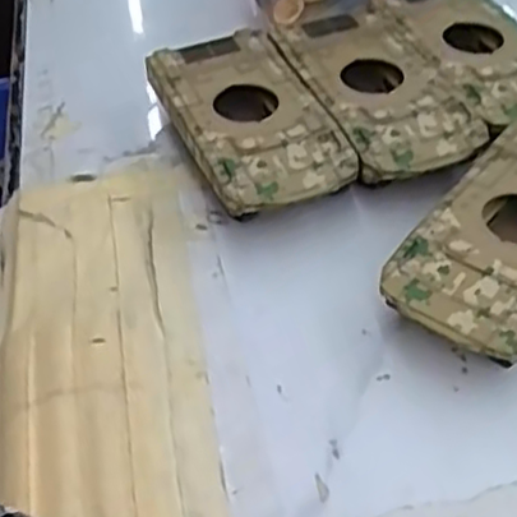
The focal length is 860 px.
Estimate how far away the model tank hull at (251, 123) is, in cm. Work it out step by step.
Opposite edges: (203, 41), (299, 201)
Physical size: about 7.1 cm
Apparent size = sqrt((299 - 203)^2 + (201 - 41)^2) = 187 px
Depth = focal length * physical size / apparent size = 860 * 7.1 / 187 = 32.7 cm
